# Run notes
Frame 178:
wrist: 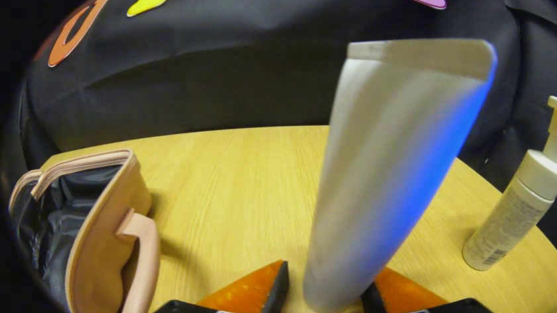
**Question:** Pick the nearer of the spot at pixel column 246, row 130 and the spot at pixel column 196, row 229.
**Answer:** The spot at pixel column 196, row 229

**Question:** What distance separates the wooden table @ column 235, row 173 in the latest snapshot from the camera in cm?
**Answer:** ~27.0 cm

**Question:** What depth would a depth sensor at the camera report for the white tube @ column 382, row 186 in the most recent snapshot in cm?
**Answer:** ~5.0 cm

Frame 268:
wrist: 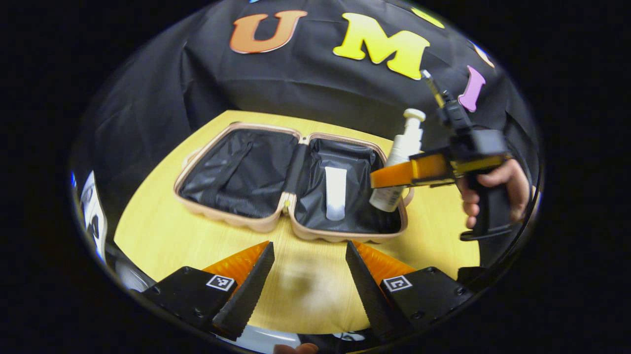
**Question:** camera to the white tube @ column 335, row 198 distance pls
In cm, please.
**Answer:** ~32.4 cm

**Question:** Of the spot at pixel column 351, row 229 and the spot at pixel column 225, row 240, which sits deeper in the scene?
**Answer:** The spot at pixel column 351, row 229

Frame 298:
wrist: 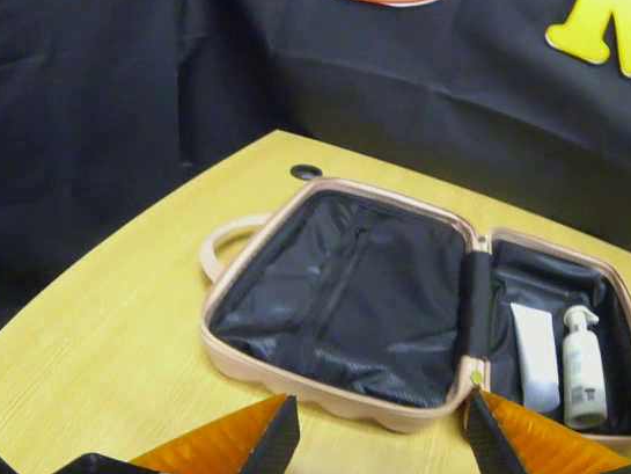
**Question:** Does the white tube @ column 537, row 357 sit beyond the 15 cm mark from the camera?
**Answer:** Yes

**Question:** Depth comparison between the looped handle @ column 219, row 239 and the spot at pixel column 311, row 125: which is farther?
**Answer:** The spot at pixel column 311, row 125

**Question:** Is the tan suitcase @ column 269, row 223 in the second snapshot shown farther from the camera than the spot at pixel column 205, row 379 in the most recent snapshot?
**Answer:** No

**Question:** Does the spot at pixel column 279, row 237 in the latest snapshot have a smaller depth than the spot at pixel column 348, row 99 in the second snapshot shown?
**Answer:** Yes

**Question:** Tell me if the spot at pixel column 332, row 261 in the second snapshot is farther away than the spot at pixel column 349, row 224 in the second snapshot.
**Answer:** No

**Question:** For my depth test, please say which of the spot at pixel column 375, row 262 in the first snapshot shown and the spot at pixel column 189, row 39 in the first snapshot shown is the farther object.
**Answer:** The spot at pixel column 189, row 39 in the first snapshot shown

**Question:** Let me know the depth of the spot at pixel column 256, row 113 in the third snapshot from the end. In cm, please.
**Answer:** ~39.2 cm

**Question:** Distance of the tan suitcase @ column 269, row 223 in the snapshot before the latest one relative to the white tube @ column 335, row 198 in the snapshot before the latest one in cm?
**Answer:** ~15.1 cm

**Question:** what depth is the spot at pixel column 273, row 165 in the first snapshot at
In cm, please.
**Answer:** ~28.3 cm

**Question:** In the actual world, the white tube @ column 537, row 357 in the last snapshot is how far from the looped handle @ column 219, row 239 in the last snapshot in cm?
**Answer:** ~36.0 cm

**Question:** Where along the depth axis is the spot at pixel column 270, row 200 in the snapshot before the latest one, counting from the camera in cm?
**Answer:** ~26.1 cm

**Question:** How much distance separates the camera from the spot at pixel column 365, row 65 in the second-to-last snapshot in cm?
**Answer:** ~38.2 cm

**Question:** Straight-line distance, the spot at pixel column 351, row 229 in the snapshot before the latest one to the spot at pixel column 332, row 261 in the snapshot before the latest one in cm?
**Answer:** ~7.9 cm

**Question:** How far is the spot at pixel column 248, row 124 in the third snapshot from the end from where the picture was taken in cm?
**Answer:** ~40.3 cm

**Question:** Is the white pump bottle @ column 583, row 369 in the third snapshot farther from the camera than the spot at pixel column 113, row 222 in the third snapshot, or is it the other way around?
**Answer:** The spot at pixel column 113, row 222 in the third snapshot

